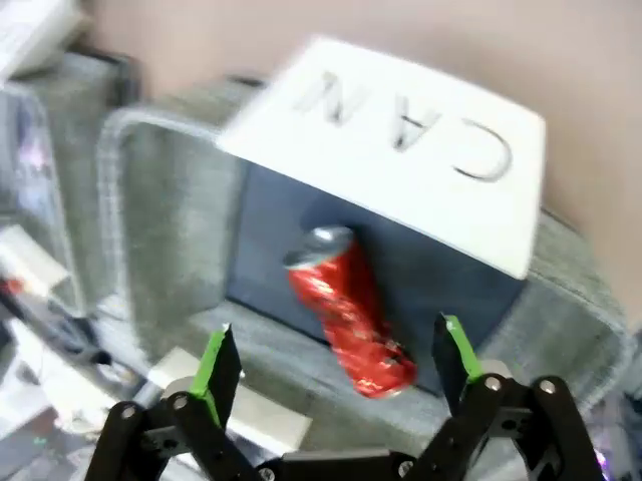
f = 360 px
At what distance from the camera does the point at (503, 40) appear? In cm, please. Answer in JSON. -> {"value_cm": 16.7}
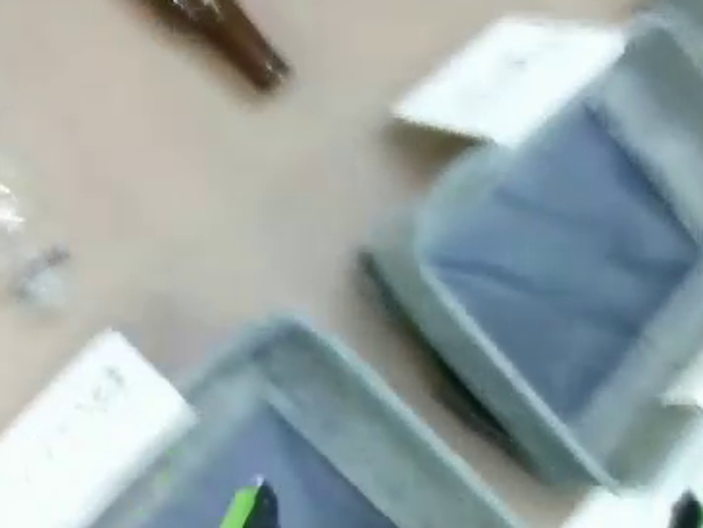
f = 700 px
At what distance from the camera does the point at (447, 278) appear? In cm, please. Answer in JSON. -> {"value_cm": 46.2}
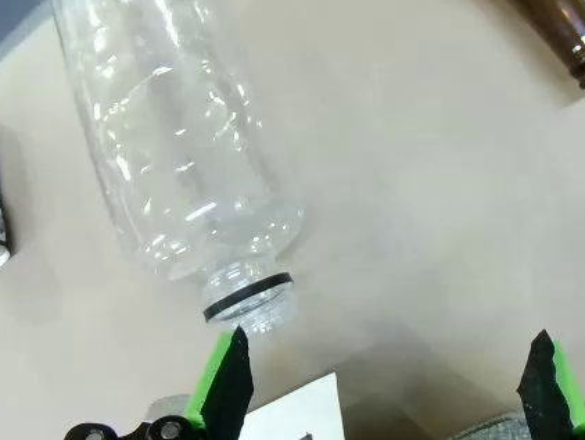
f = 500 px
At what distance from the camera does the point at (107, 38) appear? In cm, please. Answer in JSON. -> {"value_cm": 21.3}
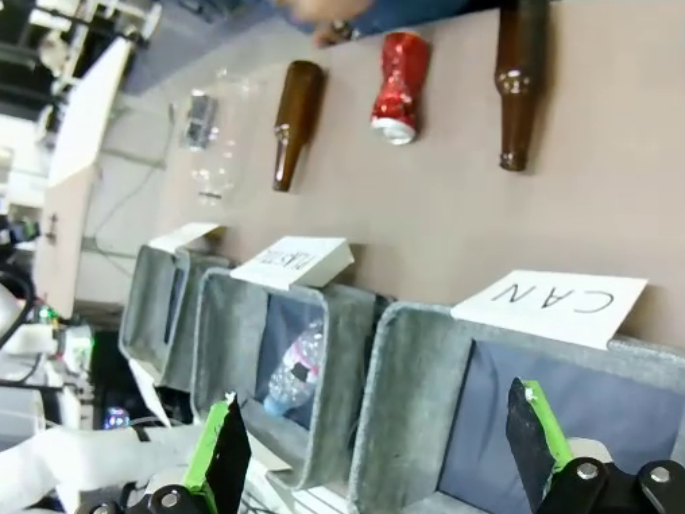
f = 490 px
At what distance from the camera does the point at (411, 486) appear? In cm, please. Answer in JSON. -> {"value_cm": 45.5}
